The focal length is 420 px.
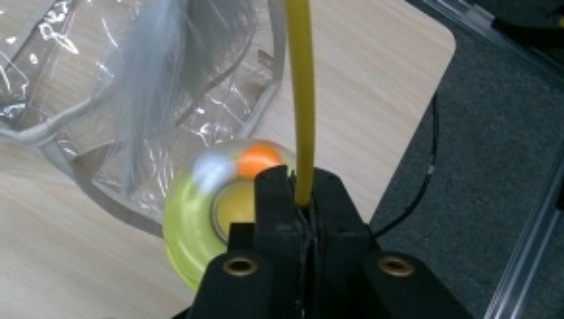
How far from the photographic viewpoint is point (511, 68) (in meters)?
1.25

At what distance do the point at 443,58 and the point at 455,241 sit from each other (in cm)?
75.2

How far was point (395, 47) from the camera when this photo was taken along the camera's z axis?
1.588ft

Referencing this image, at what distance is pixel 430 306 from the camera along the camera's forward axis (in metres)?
0.06

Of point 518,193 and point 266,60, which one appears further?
point 518,193

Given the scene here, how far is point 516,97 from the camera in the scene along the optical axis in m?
1.23

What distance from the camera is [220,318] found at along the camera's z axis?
0.194 ft

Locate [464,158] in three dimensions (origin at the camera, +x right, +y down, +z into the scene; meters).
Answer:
(0.494, -0.001, 1.166)

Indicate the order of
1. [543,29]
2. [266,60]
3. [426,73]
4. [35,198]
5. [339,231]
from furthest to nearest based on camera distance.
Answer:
[543,29], [426,73], [266,60], [35,198], [339,231]

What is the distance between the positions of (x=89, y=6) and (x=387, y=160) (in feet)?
1.15

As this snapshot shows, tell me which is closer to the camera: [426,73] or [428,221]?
[426,73]

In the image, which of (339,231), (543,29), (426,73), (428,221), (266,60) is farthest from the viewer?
(543,29)

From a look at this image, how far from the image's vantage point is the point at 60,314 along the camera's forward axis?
1.190ft

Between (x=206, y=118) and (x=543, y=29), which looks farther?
(x=543, y=29)

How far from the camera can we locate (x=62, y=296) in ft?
1.20

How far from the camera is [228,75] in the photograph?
428 millimetres

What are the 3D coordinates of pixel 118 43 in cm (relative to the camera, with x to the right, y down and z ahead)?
(-16.7, -11.9, 42.2)

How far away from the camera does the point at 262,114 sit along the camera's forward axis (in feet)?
1.42

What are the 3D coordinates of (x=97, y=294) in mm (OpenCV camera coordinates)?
(-171, 126, 372)

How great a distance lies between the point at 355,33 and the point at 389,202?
706mm

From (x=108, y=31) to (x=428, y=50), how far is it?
0.35 meters

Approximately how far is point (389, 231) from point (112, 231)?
837 millimetres
